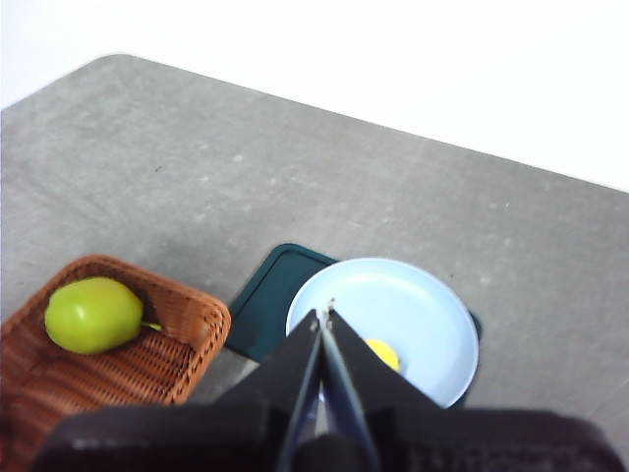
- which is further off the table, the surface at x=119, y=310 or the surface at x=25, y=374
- the surface at x=119, y=310
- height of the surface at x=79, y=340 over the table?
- 5.8 centimetres
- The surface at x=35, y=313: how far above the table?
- 5.7 centimetres
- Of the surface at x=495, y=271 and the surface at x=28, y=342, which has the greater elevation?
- the surface at x=28, y=342
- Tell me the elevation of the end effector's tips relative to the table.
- 32.1 centimetres
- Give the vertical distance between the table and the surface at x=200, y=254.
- 0.0 centimetres
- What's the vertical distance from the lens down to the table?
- 43.1 centimetres
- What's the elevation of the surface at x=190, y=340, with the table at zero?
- 1.8 centimetres
